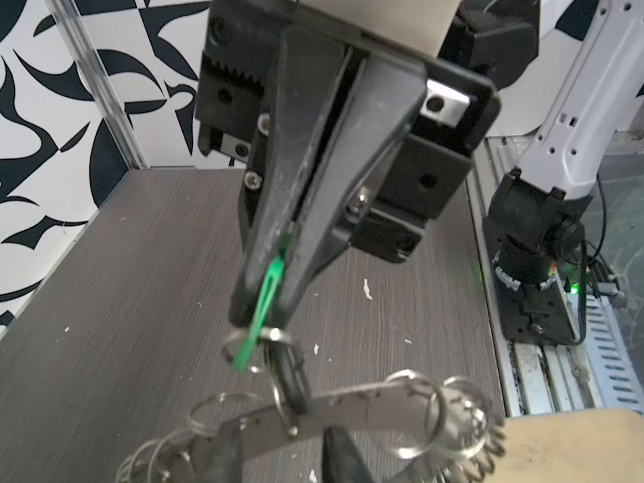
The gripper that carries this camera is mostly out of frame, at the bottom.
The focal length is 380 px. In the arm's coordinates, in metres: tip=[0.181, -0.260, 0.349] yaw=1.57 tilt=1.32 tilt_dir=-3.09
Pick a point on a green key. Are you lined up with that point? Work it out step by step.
Green key: pixel (260, 313)
Where the gripper would land if it went straight down: (275, 453)
Offset right in the image ≈ 0.005 m (as if seen from straight overhead; perspective puts the point's pixel left of the landing spot)
Offset up in the image ≈ 0.010 m
Image right, in the arm's axes = (cos(yaw), sin(yaw)) = (cos(1.57), sin(1.57)) = (0.001, 1.000)
Image up, in the arm's axes = (-sin(yaw), cos(yaw)) = (-1.000, 0.001)
Move = offset right × image right + offset up × image up = 0.005 × (0.001, 1.000) + 0.010 × (-1.000, 0.001) = (-0.010, 0.005) m
New position = tip + move = (0.181, -0.260) + (-0.010, 0.005) = (0.171, -0.255) m
Distance to move = √((-0.010)² + 0.005²) = 0.011 m
Lined up (within 0.02 m)? 0.011 < 0.02, so yes
